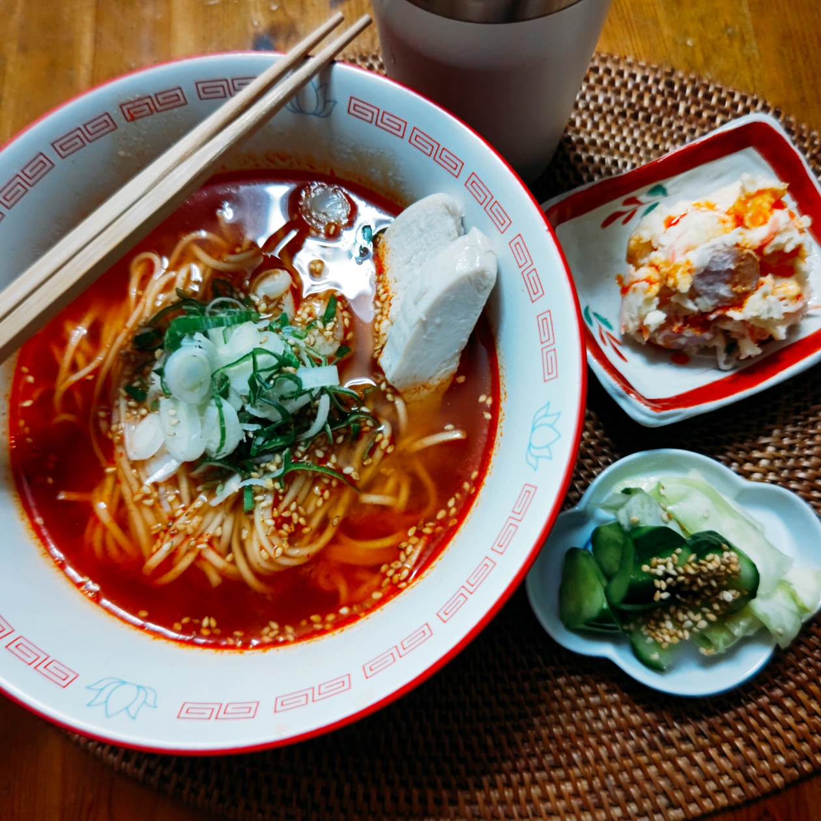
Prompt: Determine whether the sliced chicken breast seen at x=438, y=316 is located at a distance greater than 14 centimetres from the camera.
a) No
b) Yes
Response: b) Yes

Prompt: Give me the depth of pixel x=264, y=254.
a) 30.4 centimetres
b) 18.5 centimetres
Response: a) 30.4 centimetres

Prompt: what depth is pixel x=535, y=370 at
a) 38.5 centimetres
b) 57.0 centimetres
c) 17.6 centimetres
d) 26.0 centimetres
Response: d) 26.0 centimetres

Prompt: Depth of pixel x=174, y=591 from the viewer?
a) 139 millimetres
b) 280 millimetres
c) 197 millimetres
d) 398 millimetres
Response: b) 280 millimetres

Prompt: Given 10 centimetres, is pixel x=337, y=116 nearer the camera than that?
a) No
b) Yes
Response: a) No

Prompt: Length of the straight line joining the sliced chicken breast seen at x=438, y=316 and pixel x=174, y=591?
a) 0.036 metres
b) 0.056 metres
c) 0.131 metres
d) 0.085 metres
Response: c) 0.131 metres

